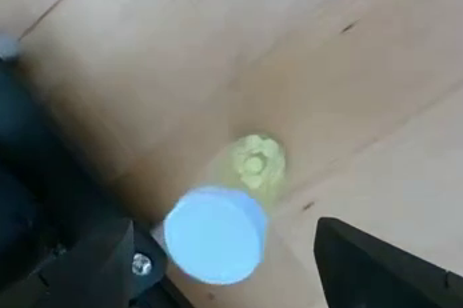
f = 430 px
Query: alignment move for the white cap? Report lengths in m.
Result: 0.002 meters to the left, 0.003 meters up
